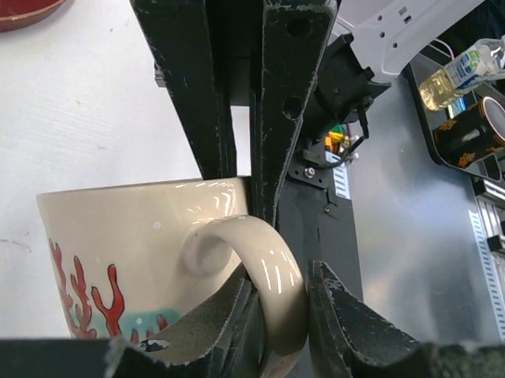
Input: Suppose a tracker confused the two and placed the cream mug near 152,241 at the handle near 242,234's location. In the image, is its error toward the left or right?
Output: right
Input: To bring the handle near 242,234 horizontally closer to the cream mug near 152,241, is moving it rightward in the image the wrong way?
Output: yes
